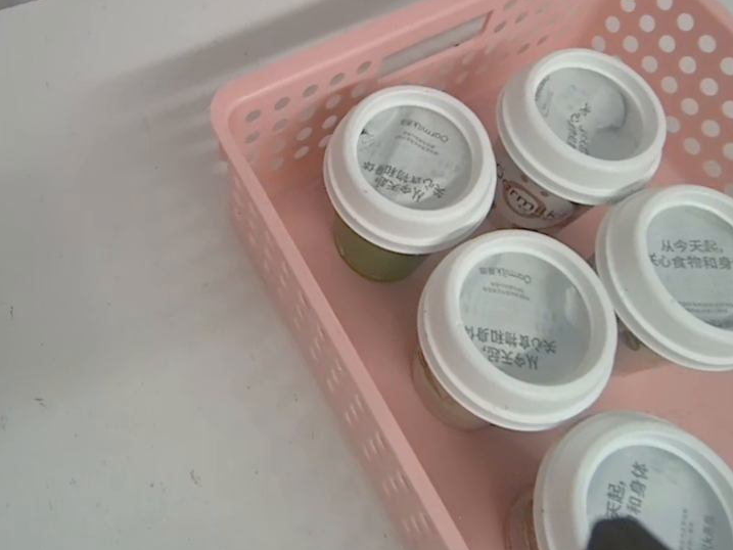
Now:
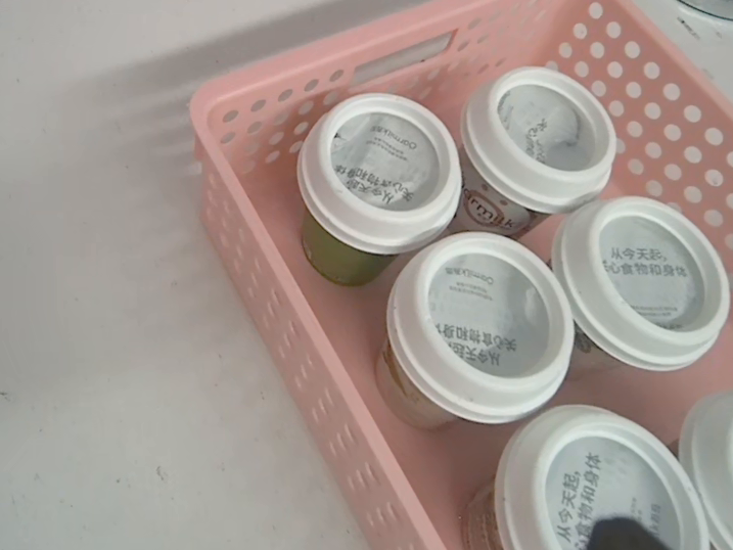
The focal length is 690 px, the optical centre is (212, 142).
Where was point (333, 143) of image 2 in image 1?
[360, 140]
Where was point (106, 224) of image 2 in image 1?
[137, 225]
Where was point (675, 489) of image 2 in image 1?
[729, 500]
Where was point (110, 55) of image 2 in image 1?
[138, 52]
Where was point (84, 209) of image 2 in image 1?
[114, 210]
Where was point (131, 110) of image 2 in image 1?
[159, 108]
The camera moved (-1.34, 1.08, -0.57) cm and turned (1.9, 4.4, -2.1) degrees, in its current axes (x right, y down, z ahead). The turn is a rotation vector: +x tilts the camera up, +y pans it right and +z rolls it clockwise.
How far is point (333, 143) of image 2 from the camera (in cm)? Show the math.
In image 1: (360, 140)
Lens distortion: small
Corrected for the turn = (360, 140) rotated by (-1.9, -4.4, 2.1) degrees = (305, 167)
Parallax in x = 305 - 333 = -28 px
Pixels from centre = 305 - 212 = 93 px
Depth = (focal length * move right - pixels from centre * move ahead) / parallax = (690 * (-1.34) - 93 * (-0.57)) / (-28) = (-924.6 - (-53.01)) / (-28) = -871.59 / (-28) = 31.1 cm
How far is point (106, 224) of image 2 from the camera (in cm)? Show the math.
In image 1: (137, 225)
Lens distortion: small
Corrected for the turn = (137, 225) rotated by (-1.9, -4.4, 2.1) degrees = (79, 246)
Parallax in x = 79 - 106 = -27 px
Pixels from centre = 79 - 212 = -133 px
Depth = (focal length * move right - pixels from centre * move ahead) / parallax = (690 * (-1.34) - (-133) * (-0.57)) / (-27) = (-924.6 - 75.81) / (-27) = -1000.41 / (-27) = 37.1 cm
